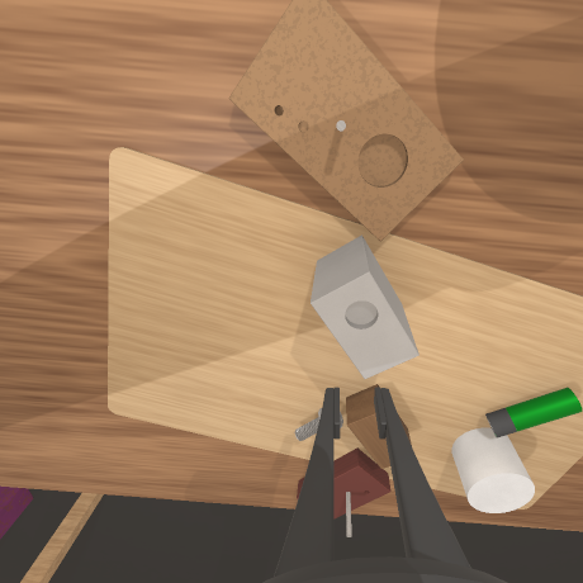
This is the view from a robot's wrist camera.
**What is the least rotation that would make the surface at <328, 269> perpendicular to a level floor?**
0°

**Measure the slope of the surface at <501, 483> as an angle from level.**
0°

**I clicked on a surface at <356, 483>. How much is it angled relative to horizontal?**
0°

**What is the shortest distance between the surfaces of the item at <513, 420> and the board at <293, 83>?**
0.19 m

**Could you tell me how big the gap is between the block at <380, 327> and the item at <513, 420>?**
0.13 m

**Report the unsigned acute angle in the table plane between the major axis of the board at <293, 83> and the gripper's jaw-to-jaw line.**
43°

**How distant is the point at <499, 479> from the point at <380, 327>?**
0.19 m

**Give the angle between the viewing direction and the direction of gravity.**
27°

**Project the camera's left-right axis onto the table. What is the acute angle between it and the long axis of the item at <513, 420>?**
31°

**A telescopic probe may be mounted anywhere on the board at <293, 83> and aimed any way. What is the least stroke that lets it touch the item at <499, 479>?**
0.21 m

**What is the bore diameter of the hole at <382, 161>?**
0.03 m

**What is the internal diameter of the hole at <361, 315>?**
0.02 m

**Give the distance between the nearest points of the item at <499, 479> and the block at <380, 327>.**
0.15 m

